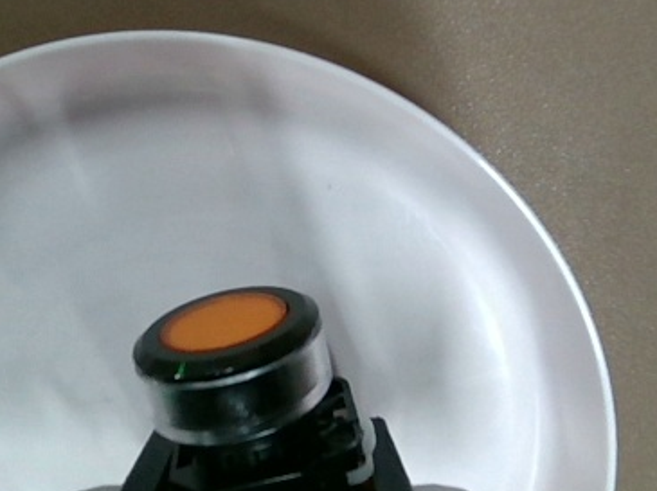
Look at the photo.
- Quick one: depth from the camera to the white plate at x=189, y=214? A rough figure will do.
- 15 cm
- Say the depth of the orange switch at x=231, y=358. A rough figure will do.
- 12 cm
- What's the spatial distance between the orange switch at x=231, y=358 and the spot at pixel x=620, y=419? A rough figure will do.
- 10 cm
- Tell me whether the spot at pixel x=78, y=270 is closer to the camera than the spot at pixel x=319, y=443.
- No
